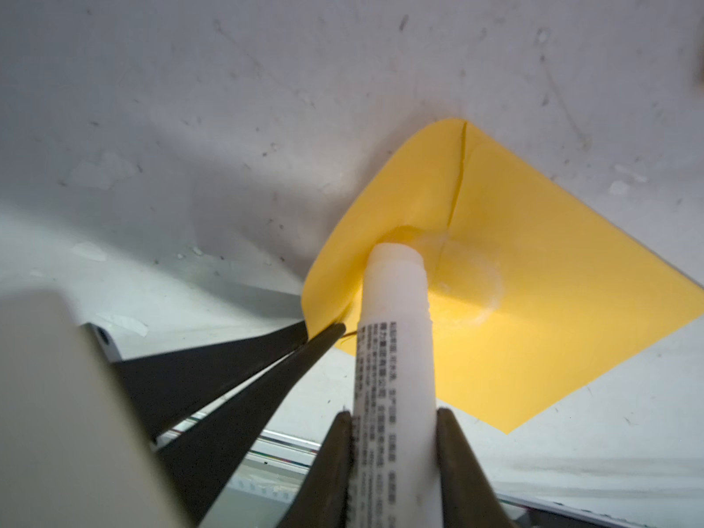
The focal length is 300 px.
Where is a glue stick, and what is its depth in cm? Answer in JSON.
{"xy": [395, 320], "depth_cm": 9.1}
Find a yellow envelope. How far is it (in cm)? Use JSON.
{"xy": [545, 297], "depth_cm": 11.5}
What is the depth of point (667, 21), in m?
0.068
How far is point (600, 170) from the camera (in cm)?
8.8
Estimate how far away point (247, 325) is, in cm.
15.1
